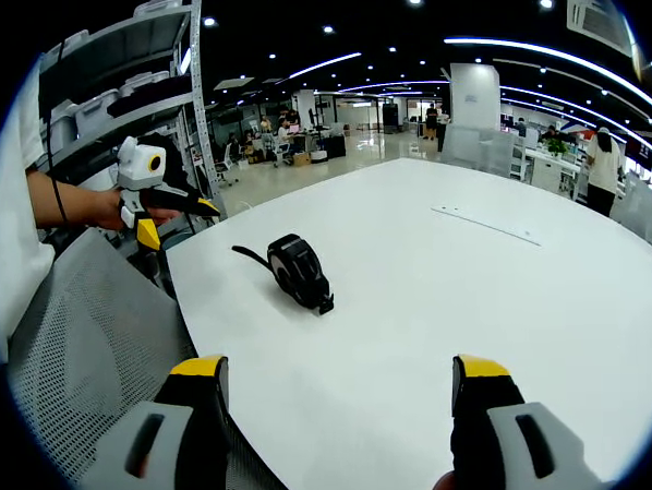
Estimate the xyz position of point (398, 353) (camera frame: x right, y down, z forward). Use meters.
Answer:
(0.080, 0.120, 0.230)

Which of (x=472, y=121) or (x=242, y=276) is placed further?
(x=472, y=121)

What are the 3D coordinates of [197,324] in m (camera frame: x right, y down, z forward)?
(-0.193, 0.118, 0.296)

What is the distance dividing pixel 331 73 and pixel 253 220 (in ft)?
21.383

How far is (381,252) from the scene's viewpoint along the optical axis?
40.5cm

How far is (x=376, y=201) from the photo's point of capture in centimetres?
61.7

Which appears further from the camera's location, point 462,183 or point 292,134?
point 292,134

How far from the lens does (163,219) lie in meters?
0.318

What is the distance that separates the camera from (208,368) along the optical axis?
0.368ft

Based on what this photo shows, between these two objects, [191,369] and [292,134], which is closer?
[191,369]

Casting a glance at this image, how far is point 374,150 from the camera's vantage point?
4.624 meters

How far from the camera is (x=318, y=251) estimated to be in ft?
1.413

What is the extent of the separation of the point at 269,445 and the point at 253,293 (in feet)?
0.772

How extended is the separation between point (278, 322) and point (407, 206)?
0.435 metres

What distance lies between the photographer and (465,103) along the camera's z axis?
3.923m

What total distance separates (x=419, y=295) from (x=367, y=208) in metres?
0.321

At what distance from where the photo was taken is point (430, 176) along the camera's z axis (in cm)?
80.7

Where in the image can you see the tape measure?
[300, 270]
